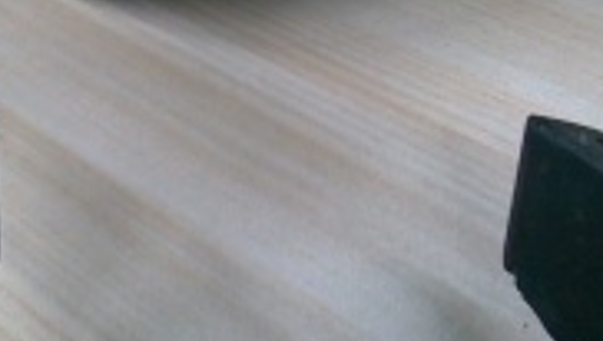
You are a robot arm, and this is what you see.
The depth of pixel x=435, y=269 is 124 mm.
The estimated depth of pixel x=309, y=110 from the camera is 139 mm.
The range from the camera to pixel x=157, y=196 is 128 mm.
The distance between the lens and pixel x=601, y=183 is 84 mm.
